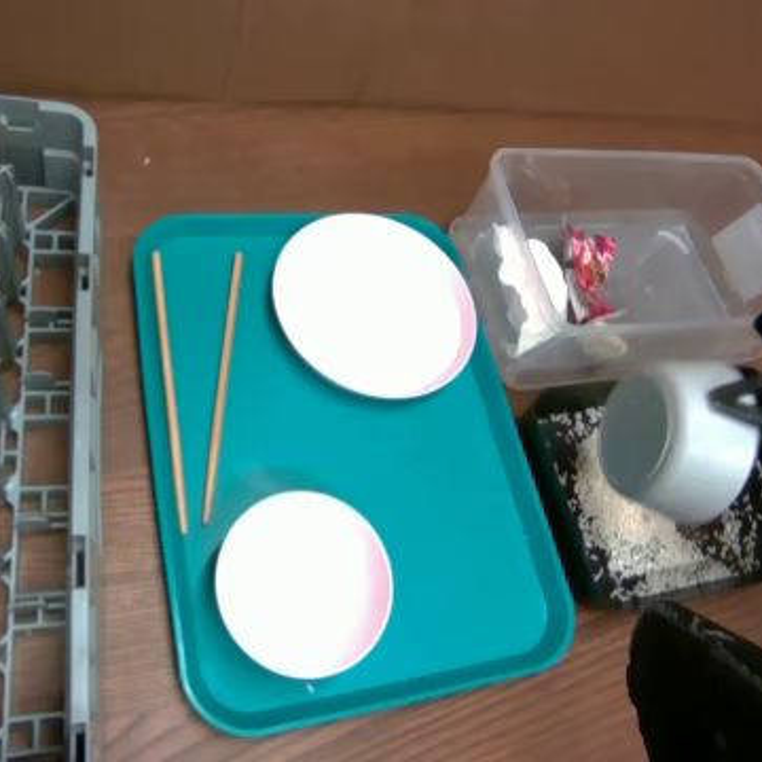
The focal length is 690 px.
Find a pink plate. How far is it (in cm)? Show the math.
Location: (305, 570)
Edge pixels: (304, 492), (304, 678)
Span in the image = 678 - 492 = 186 px
True span ~ 12.0 cm
Depth = focal length * true span / span in the image = 690 * 12.0 / 186 = 44.5 cm
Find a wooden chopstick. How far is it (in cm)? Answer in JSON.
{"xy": [229, 329], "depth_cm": 57.1}
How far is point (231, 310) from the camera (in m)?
0.580
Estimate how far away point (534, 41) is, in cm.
69.9
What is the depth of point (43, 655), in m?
0.432
